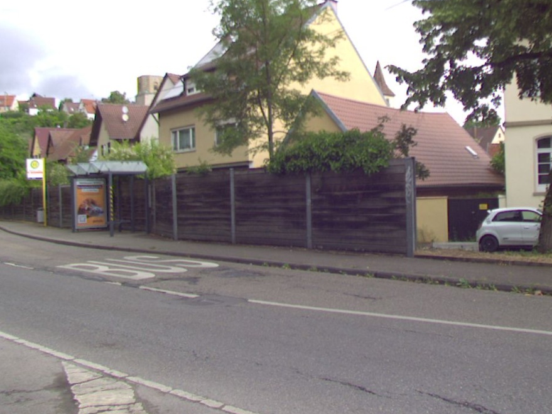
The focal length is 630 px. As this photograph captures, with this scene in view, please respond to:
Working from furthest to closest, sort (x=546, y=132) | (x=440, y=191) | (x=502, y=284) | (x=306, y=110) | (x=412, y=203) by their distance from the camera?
(x=440, y=191) > (x=546, y=132) > (x=306, y=110) > (x=412, y=203) > (x=502, y=284)

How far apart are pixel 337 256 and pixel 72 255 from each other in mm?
8496

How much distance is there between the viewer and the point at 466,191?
31183 millimetres

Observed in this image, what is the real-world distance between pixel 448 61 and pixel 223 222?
24.7 feet

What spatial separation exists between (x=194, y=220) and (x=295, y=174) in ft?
15.5

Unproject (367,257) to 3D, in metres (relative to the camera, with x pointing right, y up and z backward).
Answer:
(2.00, -1.08, -13.59)

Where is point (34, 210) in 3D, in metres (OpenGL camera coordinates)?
(-14.01, -0.19, -37.18)

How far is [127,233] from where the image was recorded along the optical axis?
26.1 metres

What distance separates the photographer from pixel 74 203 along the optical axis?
2637 centimetres

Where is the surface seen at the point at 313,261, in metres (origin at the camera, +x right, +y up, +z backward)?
(0.82, -1.12, -13.36)

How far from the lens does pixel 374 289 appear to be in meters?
10.1

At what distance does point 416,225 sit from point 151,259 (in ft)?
22.8

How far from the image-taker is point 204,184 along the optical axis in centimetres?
1871

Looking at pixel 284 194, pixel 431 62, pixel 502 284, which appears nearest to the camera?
pixel 502 284

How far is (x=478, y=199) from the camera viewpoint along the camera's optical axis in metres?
30.3

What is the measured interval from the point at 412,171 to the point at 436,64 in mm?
3200

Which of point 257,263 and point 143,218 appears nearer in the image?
point 257,263

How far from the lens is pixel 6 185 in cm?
4543

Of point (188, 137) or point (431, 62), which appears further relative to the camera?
point (188, 137)

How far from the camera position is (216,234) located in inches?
718

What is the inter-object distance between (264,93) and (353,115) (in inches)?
515

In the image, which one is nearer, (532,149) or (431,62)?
(431,62)

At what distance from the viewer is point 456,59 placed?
15.0 metres
